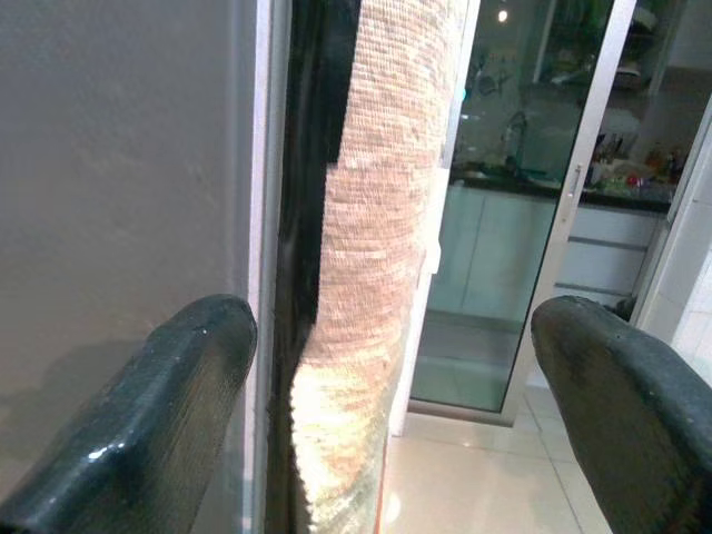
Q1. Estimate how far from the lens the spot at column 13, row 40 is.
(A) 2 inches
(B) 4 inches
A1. B

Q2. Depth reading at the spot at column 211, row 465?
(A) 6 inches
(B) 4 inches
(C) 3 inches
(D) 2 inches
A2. C

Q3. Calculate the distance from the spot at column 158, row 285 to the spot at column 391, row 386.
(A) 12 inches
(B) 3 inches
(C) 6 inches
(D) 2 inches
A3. B

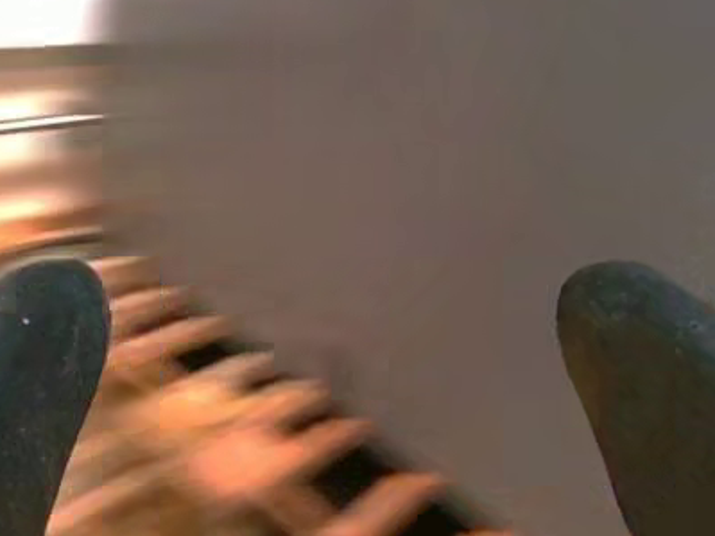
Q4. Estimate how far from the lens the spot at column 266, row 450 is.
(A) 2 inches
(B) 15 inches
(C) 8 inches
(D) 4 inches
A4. B

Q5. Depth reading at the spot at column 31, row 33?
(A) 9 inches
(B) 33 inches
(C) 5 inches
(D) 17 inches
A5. D

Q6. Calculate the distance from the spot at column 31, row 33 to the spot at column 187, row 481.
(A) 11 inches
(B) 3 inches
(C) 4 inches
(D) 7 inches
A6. A

